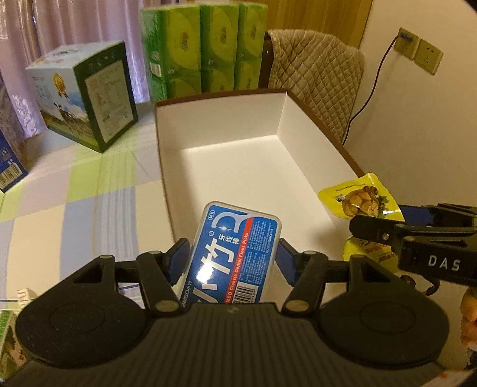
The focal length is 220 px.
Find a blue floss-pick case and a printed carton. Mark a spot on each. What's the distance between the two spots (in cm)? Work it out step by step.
Blue floss-pick case: at (235, 253), depth: about 13.4 cm
Printed carton: at (86, 95), depth: about 30.5 cm
Offset across the image: about 33.1 cm
Depth offset = 30.5 - 13.4 = 17.1 cm
Distance = sqrt(offset across the image^2 + depth offset^2) = sqrt(33.1^2 + 17.1^2) = 37.3 cm
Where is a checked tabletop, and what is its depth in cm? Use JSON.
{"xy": [89, 185], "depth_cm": 35.9}
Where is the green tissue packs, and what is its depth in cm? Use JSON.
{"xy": [203, 48], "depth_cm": 34.5}
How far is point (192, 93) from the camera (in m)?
0.400
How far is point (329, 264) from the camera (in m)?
0.091
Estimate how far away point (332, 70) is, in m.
0.592
